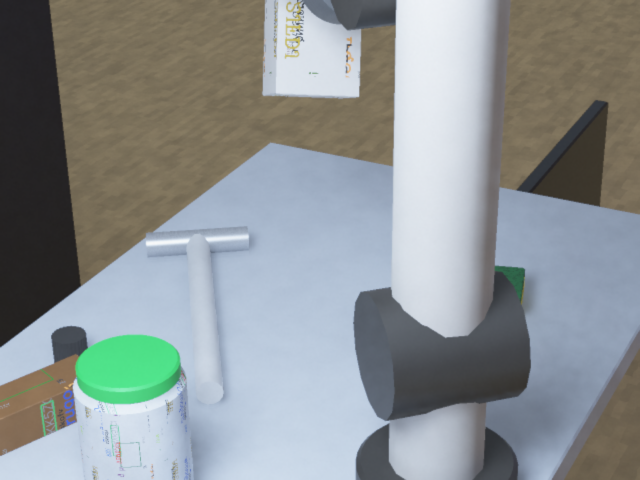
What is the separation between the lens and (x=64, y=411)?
1235 mm

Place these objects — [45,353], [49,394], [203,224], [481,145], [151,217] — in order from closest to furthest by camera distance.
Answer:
[481,145] < [49,394] < [45,353] < [203,224] < [151,217]

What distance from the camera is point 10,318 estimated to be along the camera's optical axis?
1937mm

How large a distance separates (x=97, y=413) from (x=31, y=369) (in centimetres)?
28.3

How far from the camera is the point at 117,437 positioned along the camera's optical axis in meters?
1.07

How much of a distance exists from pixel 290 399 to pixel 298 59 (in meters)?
0.31

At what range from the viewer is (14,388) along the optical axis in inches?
48.52

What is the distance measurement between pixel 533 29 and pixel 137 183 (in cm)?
160.9

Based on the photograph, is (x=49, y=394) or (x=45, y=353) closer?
(x=49, y=394)

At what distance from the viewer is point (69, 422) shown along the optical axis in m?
1.24

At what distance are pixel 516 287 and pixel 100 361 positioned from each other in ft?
1.58

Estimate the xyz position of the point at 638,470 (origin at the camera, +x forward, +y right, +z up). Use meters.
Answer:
(2.482, 0.564, -0.408)

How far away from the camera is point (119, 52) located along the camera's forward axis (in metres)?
4.42

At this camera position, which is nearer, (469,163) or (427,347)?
(469,163)

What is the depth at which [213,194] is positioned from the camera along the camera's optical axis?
1657 millimetres

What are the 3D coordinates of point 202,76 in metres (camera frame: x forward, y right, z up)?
(4.225, -0.354, 0.493)

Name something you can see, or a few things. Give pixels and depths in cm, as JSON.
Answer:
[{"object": "hammer", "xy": [201, 294], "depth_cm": 139.7}]

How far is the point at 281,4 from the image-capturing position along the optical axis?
1253 mm
